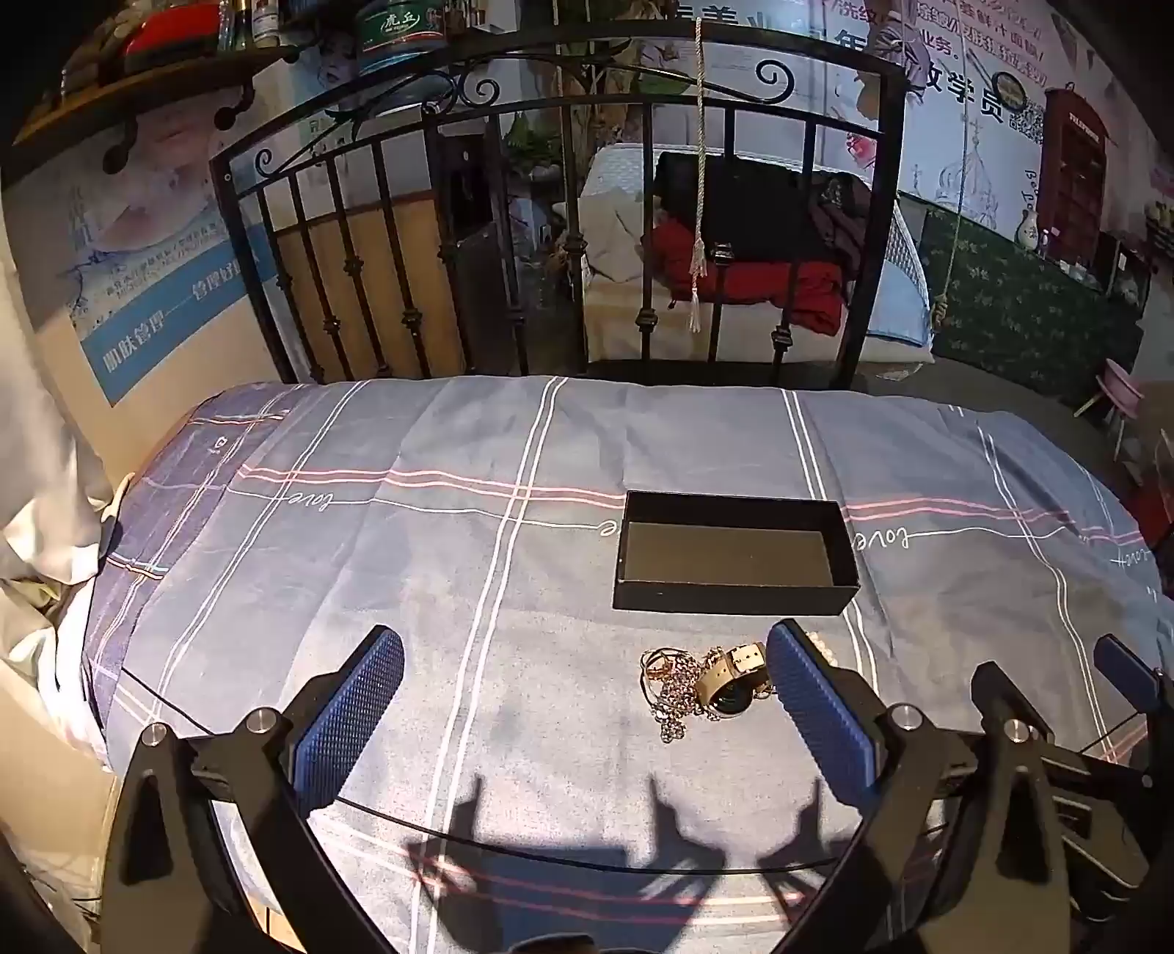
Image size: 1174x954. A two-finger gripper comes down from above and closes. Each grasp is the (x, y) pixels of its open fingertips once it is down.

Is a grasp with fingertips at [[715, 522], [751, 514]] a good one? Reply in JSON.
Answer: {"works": false, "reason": "too_narrow"}

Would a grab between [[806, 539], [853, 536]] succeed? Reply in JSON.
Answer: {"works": true}

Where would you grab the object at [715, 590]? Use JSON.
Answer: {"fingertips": [[732, 629], [734, 580]]}

